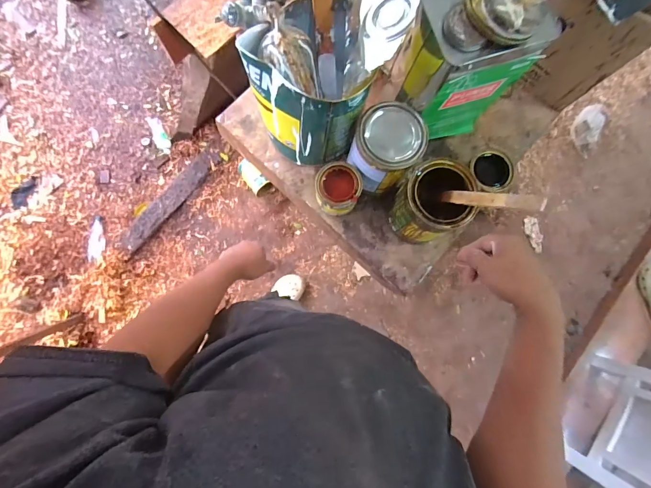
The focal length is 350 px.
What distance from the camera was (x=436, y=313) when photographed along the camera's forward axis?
135.4 cm

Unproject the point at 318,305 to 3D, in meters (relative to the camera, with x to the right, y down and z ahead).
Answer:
(-0.028, 0.232, 1.318)

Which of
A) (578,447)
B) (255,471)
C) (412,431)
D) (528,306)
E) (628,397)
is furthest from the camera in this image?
(578,447)

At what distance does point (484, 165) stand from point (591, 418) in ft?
4.023

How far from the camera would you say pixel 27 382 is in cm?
21.5

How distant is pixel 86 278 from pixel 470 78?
4.382 feet

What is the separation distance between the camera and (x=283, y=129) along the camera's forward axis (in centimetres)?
53.3

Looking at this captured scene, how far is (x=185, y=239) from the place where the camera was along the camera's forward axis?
1.331m

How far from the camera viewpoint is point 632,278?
1.368 metres

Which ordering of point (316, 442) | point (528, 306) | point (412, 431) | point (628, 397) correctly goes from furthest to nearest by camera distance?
1. point (628, 397)
2. point (528, 306)
3. point (412, 431)
4. point (316, 442)

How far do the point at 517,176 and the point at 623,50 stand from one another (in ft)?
3.206

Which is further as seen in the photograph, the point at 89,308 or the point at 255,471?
the point at 89,308

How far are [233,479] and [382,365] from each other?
203 millimetres

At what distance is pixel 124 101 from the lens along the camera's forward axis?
145.4 cm

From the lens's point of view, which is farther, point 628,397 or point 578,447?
point 578,447

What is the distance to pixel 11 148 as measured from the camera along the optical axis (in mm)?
1386

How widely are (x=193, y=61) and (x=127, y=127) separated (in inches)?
23.27

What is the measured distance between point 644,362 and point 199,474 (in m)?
1.834

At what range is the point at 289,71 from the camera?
445 mm

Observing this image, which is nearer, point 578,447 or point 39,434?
point 39,434

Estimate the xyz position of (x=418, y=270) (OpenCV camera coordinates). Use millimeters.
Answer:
(162, 46, 606)

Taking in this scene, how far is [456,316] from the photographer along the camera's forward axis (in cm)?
135.1

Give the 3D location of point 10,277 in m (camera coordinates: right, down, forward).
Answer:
(-1.219, 0.131, 1.340)
